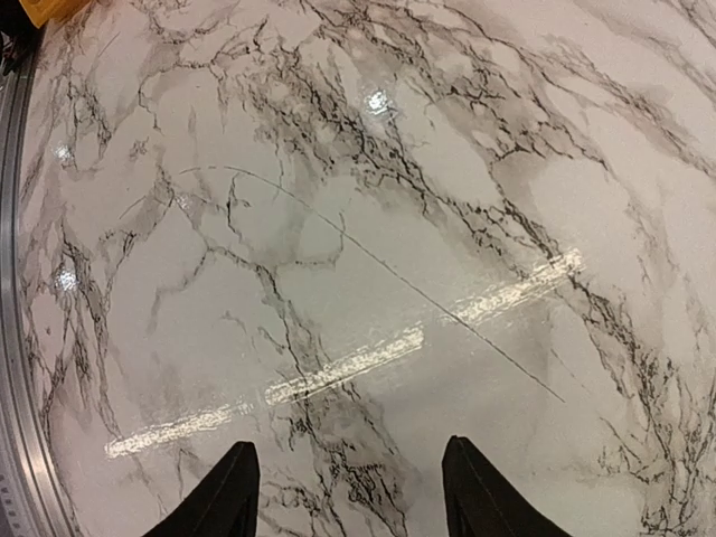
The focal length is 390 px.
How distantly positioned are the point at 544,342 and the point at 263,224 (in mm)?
130

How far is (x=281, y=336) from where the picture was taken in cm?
16.0

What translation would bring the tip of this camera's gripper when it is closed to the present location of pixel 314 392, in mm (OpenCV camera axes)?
(-15, 0, 58)

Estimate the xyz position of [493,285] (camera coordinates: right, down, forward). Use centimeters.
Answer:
(5.7, 0.8, 14.4)

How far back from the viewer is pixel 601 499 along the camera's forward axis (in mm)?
114

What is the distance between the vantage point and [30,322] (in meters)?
0.208

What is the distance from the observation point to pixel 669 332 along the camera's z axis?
0.395ft

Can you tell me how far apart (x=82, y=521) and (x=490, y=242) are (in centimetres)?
28.7

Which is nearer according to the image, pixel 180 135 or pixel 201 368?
pixel 201 368

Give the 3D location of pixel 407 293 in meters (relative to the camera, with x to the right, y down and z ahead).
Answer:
(0.023, 0.011, 0.151)

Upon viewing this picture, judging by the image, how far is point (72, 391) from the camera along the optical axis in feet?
0.609

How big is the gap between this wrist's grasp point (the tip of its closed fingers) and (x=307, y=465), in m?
0.064

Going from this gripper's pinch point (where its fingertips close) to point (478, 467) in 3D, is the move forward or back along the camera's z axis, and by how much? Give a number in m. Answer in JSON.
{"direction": "back", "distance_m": 0.018}

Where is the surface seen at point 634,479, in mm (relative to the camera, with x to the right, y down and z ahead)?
(118, 88, 112)

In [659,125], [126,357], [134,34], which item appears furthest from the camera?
[134,34]

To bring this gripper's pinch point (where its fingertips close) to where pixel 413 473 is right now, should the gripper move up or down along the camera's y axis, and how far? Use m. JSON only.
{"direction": "down", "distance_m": 0.030}

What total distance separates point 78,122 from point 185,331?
204mm

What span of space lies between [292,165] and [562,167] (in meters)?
0.122

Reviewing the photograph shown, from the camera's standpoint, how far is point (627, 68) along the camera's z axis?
0.145 meters

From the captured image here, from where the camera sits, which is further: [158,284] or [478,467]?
[158,284]

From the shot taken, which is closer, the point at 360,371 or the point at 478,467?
the point at 478,467

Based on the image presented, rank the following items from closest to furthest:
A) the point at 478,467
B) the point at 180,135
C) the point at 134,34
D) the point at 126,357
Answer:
1. the point at 478,467
2. the point at 126,357
3. the point at 180,135
4. the point at 134,34

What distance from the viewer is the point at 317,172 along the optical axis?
172 mm

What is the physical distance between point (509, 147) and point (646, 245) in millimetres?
74

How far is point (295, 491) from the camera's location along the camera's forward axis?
14.5cm

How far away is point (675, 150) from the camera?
0.132 meters

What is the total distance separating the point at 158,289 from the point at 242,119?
9.9 cm
